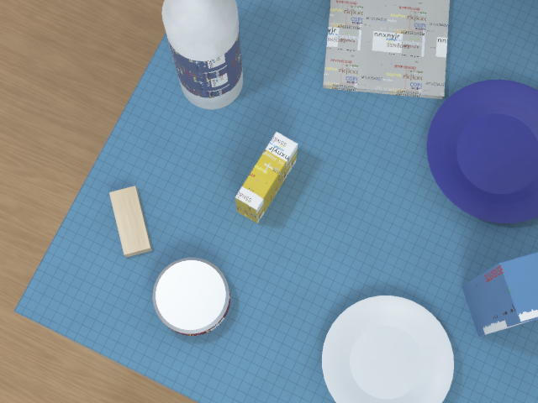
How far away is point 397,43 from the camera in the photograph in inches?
41.59

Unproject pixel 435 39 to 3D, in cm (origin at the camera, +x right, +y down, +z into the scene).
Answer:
(20.1, -19.6, 105.7)

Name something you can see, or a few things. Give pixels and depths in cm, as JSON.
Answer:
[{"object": "plate", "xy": [387, 353], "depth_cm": 97.7}]

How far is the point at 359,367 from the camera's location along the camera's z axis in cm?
97.4

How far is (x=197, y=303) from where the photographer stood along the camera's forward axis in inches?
37.76

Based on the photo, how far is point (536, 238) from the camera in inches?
39.82

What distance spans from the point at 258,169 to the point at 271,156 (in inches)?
0.78

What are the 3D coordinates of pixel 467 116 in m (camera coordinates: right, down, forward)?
(0.236, -0.101, 1.038)

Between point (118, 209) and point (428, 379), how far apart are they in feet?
1.304

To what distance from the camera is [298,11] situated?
42.41 inches

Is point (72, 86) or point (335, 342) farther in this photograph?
point (72, 86)

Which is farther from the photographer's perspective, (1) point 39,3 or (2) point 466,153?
(1) point 39,3

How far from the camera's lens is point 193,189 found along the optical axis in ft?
3.364

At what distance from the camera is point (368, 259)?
3.300 ft

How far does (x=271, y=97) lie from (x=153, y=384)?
793 mm

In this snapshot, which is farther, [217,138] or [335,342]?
[217,138]

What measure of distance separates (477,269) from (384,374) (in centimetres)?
16.3

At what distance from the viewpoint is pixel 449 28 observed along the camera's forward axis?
107.2 centimetres
